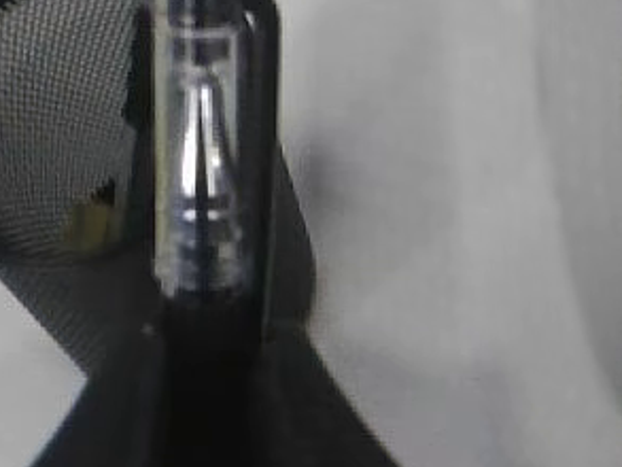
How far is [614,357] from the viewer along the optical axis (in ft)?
0.952

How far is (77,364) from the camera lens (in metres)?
0.296

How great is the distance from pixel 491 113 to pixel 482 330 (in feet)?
0.226

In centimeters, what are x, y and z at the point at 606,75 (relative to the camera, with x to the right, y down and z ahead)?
(8.9, -4.8, 32.4)

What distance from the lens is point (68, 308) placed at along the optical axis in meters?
0.234

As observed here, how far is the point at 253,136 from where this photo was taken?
0.359ft

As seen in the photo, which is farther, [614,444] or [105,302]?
[614,444]

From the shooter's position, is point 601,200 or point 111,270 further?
point 601,200

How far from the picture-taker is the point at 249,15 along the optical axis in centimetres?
10.5

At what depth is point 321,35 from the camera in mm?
346

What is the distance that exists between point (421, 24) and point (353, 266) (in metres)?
0.087

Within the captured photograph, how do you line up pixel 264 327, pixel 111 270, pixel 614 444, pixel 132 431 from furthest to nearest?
pixel 614 444, pixel 111 270, pixel 264 327, pixel 132 431

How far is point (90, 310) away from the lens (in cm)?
23.3

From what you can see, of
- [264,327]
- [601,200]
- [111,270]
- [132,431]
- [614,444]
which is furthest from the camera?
[601,200]

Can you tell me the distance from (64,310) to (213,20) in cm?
14.7

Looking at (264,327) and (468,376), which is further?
(468,376)

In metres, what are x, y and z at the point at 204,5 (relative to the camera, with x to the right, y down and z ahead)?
(-0.011, -0.023, 0.102)

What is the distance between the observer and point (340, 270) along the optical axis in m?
0.311

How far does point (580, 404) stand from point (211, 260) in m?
0.196

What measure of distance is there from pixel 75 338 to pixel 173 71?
0.542 ft

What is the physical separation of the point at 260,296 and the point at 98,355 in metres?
0.158

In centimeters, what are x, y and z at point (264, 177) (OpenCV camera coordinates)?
(-0.5, -0.6, 11.3)

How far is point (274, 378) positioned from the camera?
102mm
